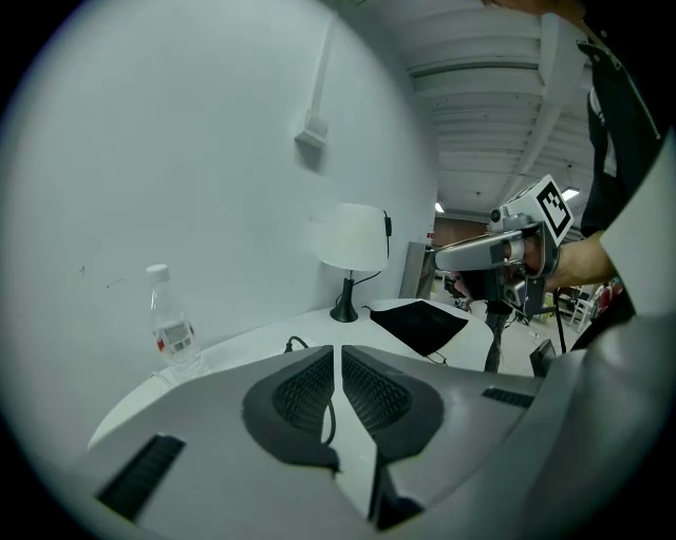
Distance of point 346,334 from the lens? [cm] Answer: About 43.8 cm
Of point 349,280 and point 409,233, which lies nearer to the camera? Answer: Point 349,280
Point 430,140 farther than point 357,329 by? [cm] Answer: About 76.4 cm
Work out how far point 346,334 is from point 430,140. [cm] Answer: About 195.6 cm
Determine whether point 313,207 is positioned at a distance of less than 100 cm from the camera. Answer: Yep
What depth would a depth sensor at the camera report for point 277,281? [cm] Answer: About 42.1 cm
